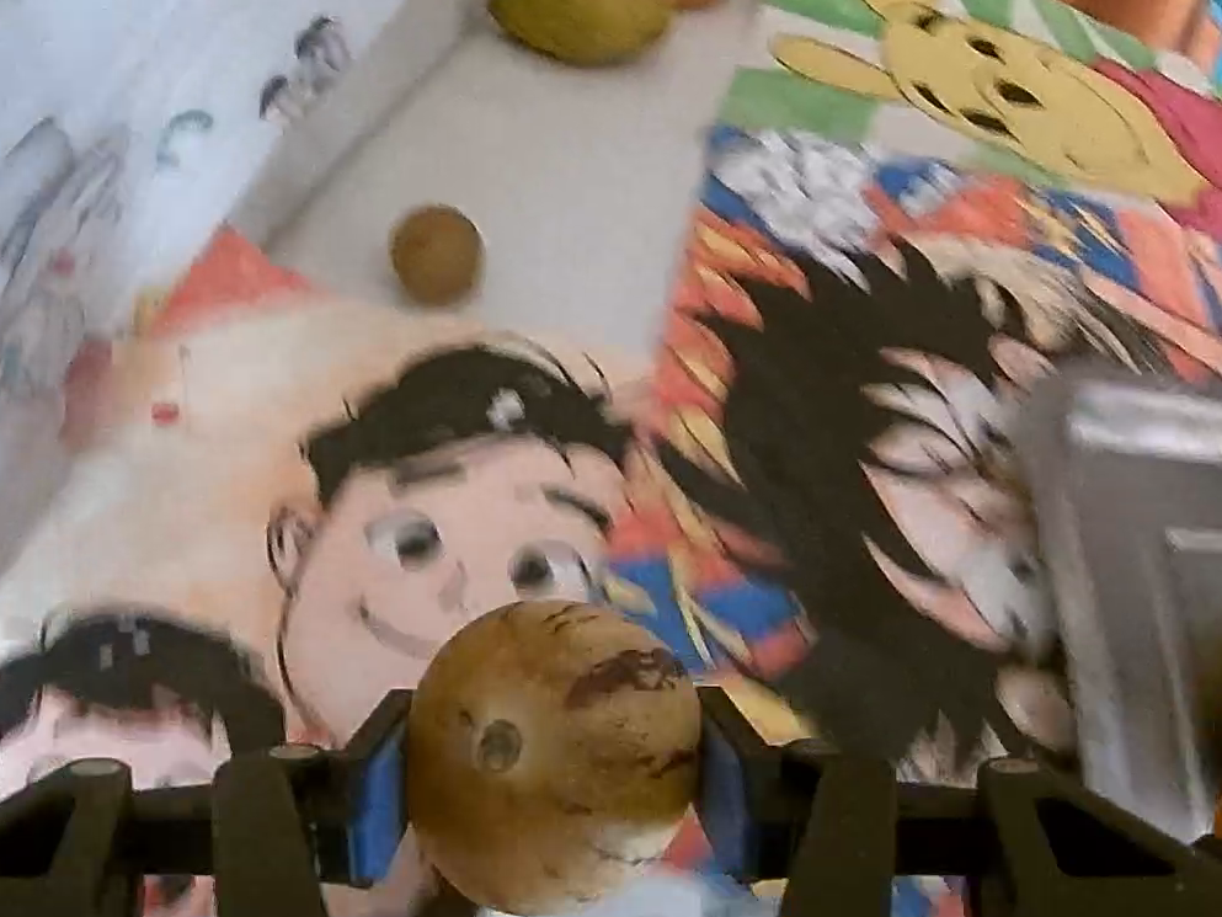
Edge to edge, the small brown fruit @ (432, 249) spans 25 mm.
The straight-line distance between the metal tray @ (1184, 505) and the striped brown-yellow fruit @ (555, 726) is 216 mm.
